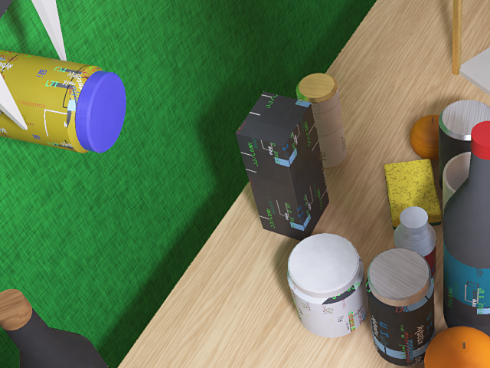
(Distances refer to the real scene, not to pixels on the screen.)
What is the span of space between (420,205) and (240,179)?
0.635 m

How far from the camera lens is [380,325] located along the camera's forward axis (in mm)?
817

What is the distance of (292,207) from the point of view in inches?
37.55

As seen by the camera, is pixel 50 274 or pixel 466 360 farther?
pixel 50 274

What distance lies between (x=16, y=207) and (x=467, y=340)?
60.2 centimetres

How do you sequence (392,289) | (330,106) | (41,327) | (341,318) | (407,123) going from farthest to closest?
(407,123) > (330,106) > (341,318) > (392,289) > (41,327)

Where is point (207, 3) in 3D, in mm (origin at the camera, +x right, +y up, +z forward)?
(-62, 296, 1289)

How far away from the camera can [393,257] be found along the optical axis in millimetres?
797

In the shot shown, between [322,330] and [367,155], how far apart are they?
287 millimetres

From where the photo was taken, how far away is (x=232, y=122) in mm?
1474

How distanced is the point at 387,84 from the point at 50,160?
496 mm

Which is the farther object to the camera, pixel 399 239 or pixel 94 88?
pixel 399 239

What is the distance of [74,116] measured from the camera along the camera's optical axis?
2.308 ft

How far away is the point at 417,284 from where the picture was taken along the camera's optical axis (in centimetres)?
77.3

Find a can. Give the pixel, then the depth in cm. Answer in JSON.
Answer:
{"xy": [325, 116], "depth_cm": 99.7}

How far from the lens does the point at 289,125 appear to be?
88.3 centimetres

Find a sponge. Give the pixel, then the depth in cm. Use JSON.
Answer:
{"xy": [412, 189], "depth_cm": 99.4}

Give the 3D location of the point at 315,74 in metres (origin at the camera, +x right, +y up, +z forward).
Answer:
(0.090, 0.140, 1.004)

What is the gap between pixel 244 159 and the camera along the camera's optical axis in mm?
926
